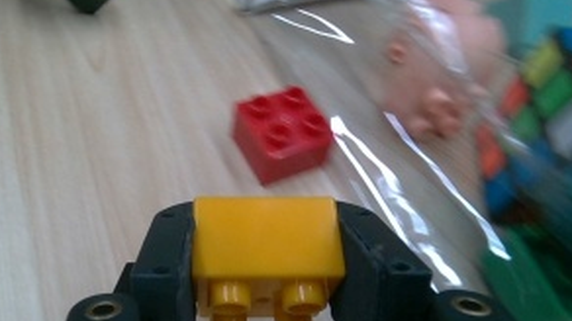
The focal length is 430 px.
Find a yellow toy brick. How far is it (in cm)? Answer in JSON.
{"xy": [269, 263], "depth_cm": 8.6}
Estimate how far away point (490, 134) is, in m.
0.18
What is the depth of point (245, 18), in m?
0.24
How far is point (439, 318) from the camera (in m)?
0.07
